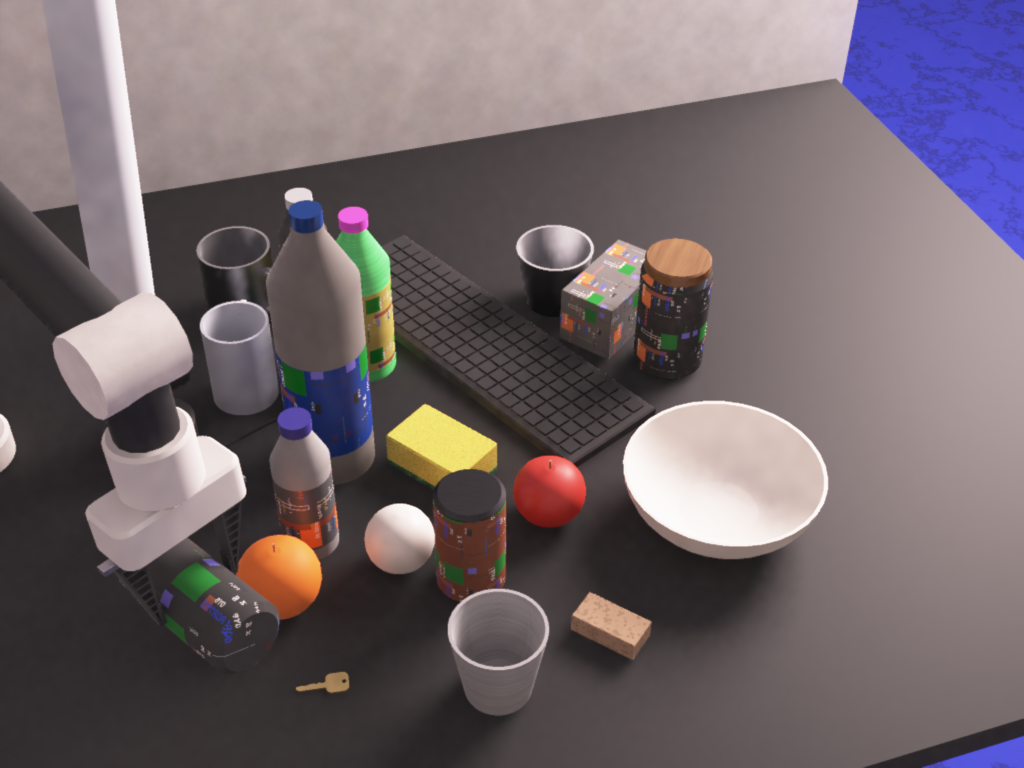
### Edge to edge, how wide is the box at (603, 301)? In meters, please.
about 0.09m

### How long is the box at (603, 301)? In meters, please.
about 0.12m

